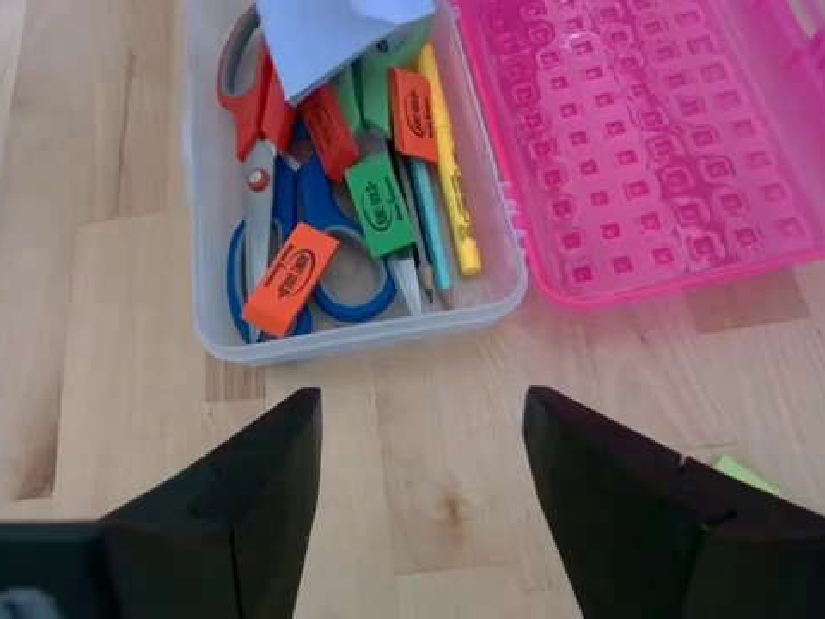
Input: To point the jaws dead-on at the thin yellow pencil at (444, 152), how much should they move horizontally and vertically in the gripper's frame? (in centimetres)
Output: It's 2.5 centimetres to the right and 3.4 centimetres up.
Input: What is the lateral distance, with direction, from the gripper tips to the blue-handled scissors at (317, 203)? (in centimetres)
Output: About 3.4 centimetres to the left, I think.
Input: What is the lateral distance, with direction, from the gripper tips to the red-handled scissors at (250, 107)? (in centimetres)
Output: About 6.9 centimetres to the left, I think.
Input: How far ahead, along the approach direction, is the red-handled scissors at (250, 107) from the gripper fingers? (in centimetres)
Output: 19.3 centimetres more.
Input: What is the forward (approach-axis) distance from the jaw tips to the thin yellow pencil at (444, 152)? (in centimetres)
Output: Still 17.6 centimetres.
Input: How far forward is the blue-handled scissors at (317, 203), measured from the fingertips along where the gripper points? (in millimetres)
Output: 159 millimetres from the fingertips.
